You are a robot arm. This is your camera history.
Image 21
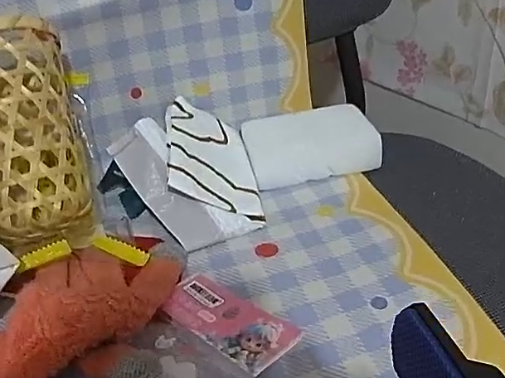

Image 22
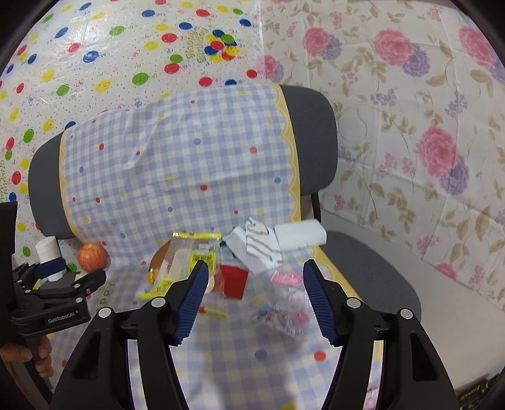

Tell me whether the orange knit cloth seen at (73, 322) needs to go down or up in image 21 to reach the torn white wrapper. up
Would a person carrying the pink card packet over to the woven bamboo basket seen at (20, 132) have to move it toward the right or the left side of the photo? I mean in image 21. left
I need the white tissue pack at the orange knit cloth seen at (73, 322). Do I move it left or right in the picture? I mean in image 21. left
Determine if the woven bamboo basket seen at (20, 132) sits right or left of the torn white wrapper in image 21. left
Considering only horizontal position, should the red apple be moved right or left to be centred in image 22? right
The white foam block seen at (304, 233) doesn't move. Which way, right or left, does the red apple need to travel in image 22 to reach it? right
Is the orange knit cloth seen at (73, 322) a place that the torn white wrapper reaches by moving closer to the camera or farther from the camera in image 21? closer
